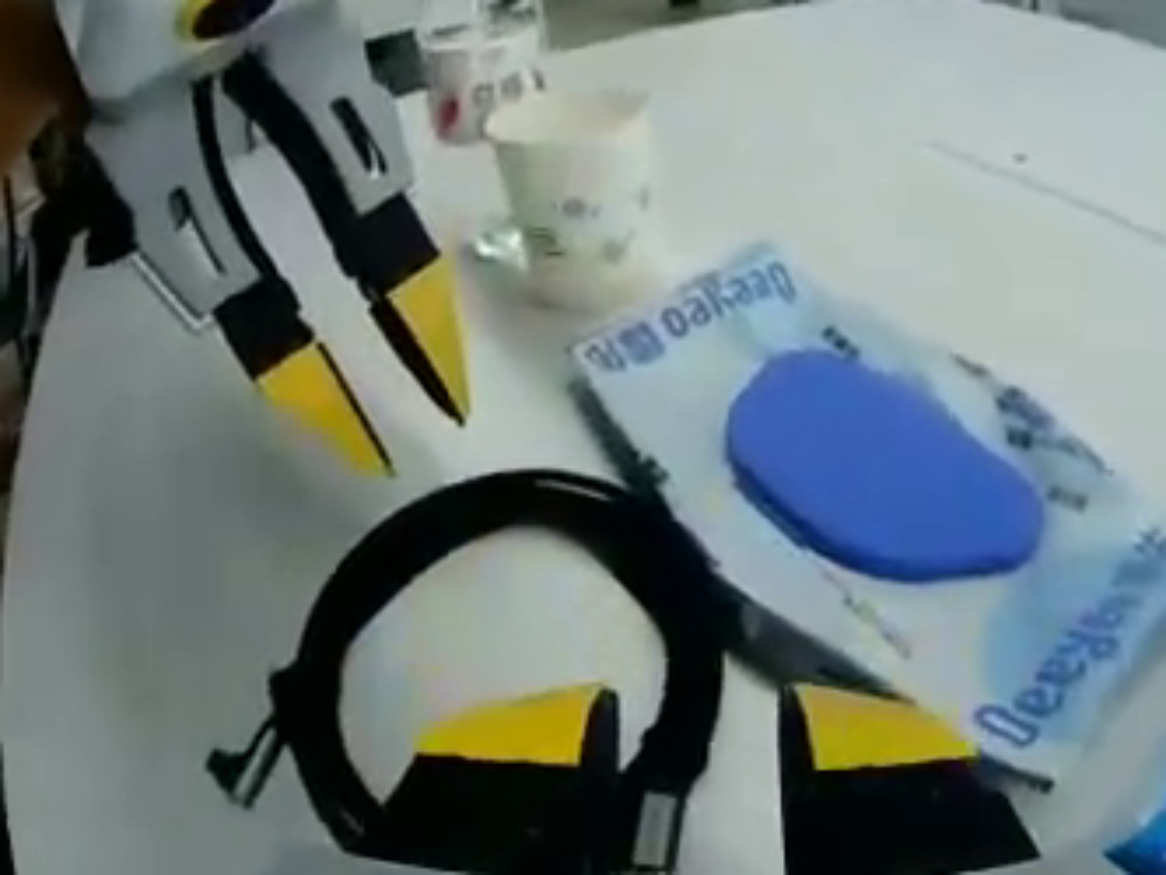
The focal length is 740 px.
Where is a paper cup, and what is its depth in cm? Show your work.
Pixel: (572, 155)
Edge pixels: (513, 208), (653, 193)
Apparent span = √((653 − 513)² + (208 − 193)²) = 141 px
Physical span ≈ 6.6 cm
Distance from the camera = focal length × physical span / apparent span = 740 × 6.6 / 141 = 34.6 cm
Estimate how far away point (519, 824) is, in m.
0.07
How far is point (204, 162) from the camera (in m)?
0.17
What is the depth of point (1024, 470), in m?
0.24
